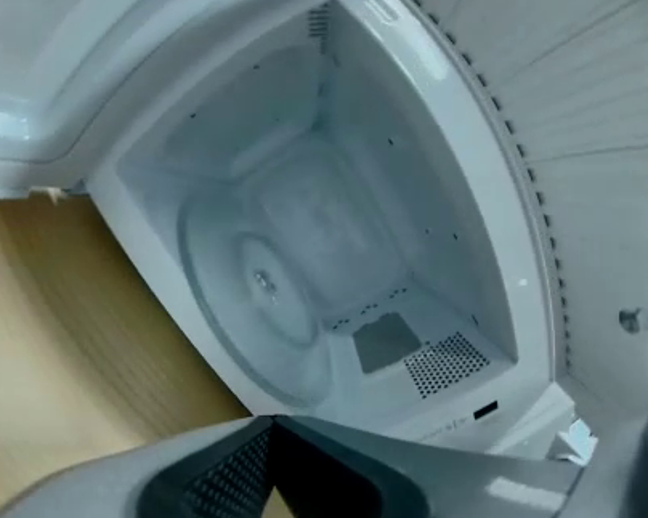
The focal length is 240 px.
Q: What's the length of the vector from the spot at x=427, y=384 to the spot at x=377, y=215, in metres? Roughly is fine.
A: About 0.28 m
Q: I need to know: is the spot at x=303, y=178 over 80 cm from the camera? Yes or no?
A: No
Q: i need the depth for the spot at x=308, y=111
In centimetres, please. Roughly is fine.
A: About 32 cm
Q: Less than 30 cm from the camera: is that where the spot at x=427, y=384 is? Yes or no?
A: Yes
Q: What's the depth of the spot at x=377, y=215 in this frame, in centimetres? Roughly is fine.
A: About 41 cm
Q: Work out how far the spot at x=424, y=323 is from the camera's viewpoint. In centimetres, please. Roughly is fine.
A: About 29 cm
